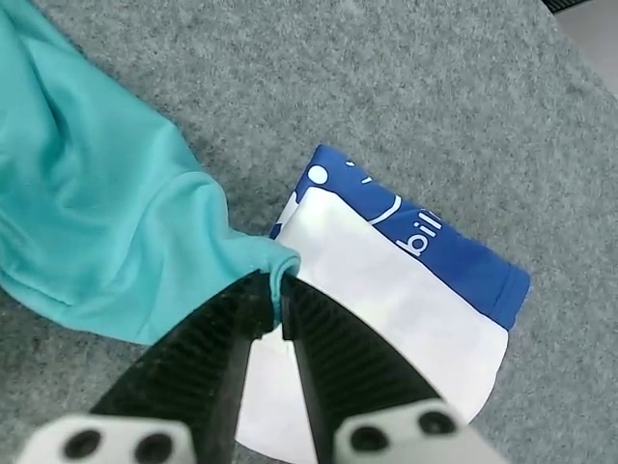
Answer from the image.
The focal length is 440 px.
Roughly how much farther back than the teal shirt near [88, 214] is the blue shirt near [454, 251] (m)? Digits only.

0.085

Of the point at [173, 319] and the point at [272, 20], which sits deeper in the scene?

point at [272, 20]

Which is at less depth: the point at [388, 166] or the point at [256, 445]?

point at [256, 445]

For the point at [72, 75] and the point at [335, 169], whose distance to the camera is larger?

point at [335, 169]

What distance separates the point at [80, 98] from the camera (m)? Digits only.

0.195

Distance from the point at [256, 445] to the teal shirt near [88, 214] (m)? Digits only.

0.135

